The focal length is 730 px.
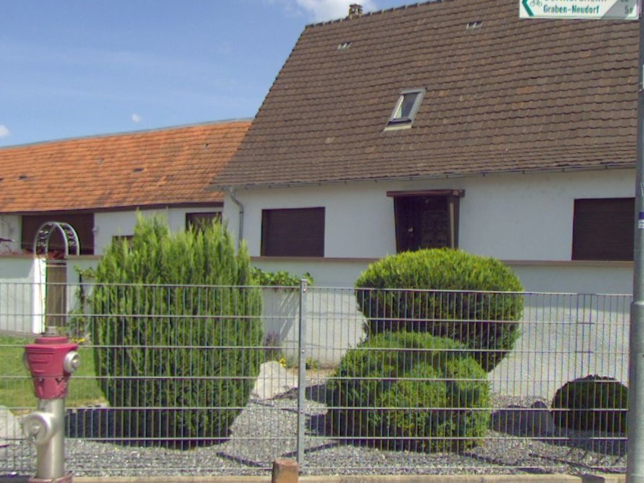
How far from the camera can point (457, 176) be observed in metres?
14.3

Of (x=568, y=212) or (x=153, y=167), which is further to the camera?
(x=153, y=167)

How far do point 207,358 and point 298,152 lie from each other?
11914 millimetres

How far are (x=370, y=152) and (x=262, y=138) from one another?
138 inches

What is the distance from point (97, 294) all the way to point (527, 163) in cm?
949

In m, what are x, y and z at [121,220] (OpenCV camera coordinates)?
(-6.39, -0.64, 23.17)

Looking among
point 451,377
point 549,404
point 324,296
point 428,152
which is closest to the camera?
point 451,377

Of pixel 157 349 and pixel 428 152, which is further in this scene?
pixel 428 152

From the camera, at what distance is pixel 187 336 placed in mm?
5512

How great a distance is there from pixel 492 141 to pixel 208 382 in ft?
33.5

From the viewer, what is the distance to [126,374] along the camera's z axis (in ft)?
15.7

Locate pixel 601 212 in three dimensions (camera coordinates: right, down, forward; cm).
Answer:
(494, -49, 1296)

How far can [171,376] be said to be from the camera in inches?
213

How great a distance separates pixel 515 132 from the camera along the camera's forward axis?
14361mm

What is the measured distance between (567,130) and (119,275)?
10.4 m

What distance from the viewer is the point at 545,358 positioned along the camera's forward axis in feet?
27.6

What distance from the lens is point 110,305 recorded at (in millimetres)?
5659

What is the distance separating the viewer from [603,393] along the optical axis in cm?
691

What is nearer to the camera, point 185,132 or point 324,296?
point 324,296

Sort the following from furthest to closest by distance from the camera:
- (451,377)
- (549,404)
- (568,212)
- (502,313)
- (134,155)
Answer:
1. (134,155)
2. (568,212)
3. (549,404)
4. (502,313)
5. (451,377)

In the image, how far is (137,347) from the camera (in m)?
5.49

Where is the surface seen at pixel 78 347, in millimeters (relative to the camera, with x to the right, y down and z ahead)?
(-1477, 614, 4359)

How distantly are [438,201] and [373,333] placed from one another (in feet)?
27.6
